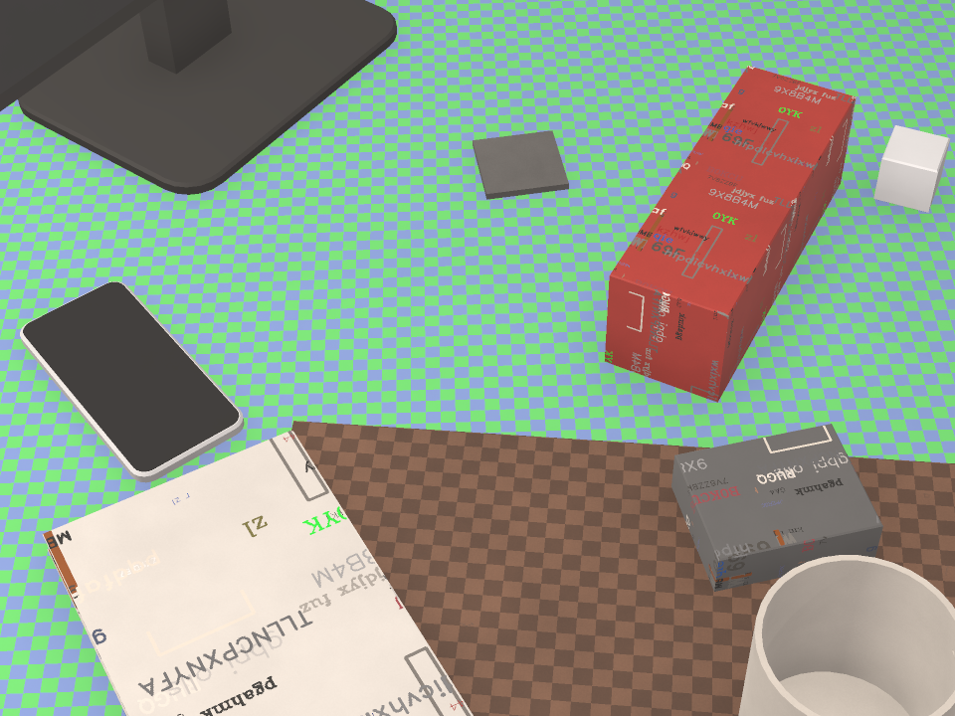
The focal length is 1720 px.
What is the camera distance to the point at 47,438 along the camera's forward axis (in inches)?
37.05

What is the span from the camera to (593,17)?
1190 millimetres

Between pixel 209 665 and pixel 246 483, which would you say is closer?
pixel 209 665

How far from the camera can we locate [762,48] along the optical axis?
116.4cm

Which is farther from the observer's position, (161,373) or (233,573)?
(161,373)

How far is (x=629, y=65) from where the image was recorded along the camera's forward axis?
1.154 m

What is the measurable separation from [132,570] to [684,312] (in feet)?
1.033

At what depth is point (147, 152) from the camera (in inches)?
42.75

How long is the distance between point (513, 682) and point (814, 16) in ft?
1.876

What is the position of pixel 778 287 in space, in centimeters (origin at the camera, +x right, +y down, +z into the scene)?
(17.4, -4.1, 99.8)

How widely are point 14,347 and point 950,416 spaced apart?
52.7 centimetres

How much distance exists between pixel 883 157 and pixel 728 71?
6.05 inches

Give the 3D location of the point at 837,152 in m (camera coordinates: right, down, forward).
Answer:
(0.213, -0.122, 1.023)

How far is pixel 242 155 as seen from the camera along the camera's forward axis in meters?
1.084

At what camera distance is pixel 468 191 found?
1.071 metres

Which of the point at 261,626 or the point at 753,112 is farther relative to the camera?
the point at 753,112

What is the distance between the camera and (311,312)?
1.002m

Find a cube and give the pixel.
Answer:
[911,168]
